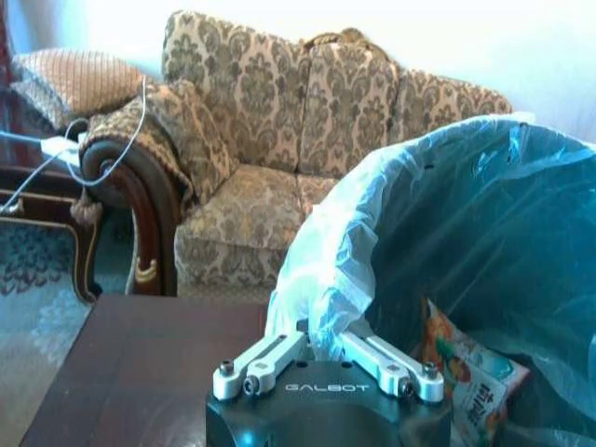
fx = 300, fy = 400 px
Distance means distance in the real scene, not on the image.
* **direct distance the spot at (31, 86)–the spot at (307, 282):** 1.75 m
* **direct distance the spot at (219, 122)–the spot at (138, 256):** 0.65 m
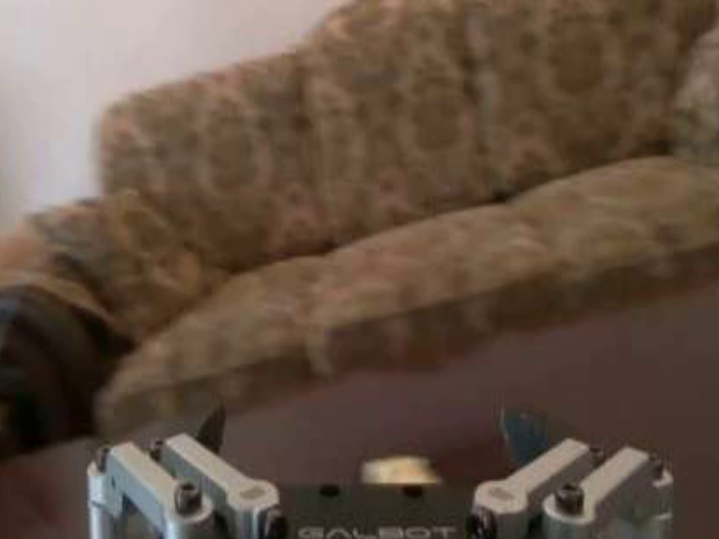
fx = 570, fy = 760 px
* **direct distance the spot at (72, 23)–the spot at (481, 321):** 1.75 m
* **direct distance the spot at (485, 371)–the spot at (677, 107):** 1.30 m
